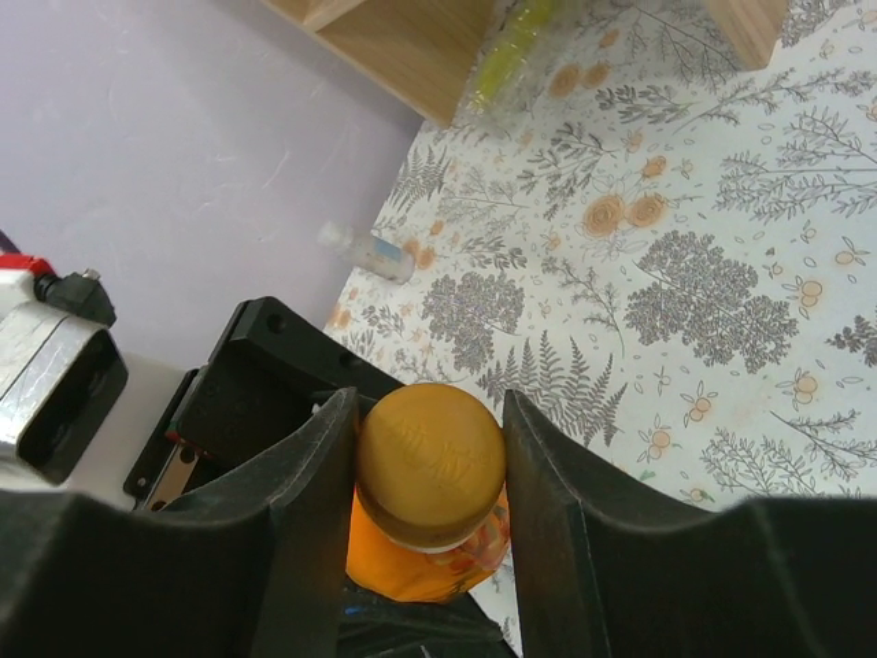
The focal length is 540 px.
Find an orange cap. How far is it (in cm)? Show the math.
Location: (430, 453)
Opposite edges: (431, 384), (431, 551)
Size in pixels = 551 - 384 = 167 px
Real size ~ 4.0 cm
Depth = focal length * real size / size in pixels = 540 * 4.0 / 167 = 12.9 cm
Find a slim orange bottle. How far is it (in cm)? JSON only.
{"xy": [430, 506], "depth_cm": 12.3}
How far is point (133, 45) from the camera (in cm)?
58.2
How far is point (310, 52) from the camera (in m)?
0.678
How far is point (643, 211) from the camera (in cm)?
43.4
